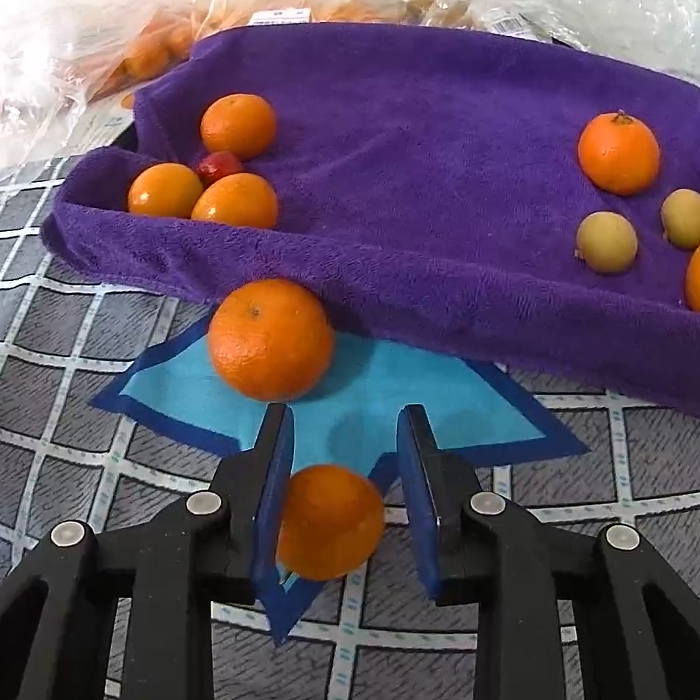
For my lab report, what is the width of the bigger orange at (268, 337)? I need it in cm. ~4.0 centimeters
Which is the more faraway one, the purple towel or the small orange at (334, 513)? the purple towel
